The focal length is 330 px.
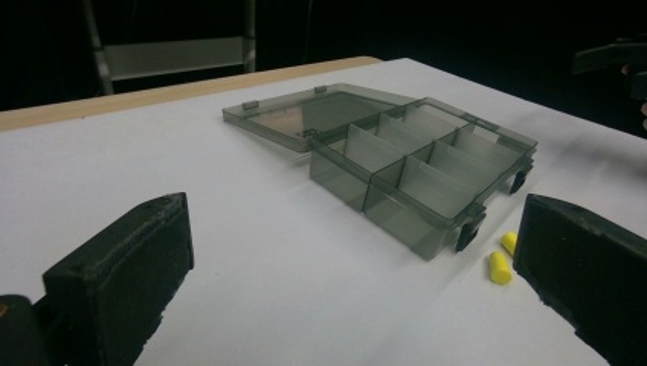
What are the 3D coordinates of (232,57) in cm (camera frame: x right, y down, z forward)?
(-49.8, -69.2, 181.1)

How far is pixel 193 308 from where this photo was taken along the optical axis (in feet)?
0.619

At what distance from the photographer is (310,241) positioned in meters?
0.240

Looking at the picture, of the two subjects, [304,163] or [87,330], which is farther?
[304,163]

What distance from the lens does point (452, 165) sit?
29.9 cm

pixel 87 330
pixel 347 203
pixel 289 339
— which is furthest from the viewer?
pixel 347 203

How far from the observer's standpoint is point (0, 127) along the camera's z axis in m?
0.317

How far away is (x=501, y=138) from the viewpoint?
353 mm

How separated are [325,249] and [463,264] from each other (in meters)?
0.101

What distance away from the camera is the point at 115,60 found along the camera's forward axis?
1.472 meters

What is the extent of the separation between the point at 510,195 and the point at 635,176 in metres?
0.205

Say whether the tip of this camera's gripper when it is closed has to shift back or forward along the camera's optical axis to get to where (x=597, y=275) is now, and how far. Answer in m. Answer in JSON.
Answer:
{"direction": "back", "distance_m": 0.046}

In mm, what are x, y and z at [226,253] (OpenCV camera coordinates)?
(-65, 47, 221)

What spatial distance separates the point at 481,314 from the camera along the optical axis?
0.209 metres

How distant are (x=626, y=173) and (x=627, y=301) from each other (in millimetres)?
452

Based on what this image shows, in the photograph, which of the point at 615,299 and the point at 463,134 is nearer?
the point at 615,299

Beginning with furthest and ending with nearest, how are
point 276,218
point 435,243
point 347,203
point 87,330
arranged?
1. point 347,203
2. point 276,218
3. point 435,243
4. point 87,330

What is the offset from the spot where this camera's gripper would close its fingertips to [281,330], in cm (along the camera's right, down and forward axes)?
(-3.3, 7.5, 7.1)

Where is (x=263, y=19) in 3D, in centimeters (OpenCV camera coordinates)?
(-30.4, -82.8, 166.2)

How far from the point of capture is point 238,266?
21.5 cm

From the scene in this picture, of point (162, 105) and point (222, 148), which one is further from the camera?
point (162, 105)

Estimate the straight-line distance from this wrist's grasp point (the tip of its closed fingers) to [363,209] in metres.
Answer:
0.153

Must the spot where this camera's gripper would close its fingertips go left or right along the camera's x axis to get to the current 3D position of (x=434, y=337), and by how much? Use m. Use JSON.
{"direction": "right", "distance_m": 0.055}

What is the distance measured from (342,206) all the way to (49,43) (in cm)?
139.4

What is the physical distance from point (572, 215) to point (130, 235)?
0.305 feet

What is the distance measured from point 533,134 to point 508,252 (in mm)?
267

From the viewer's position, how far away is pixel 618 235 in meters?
0.066
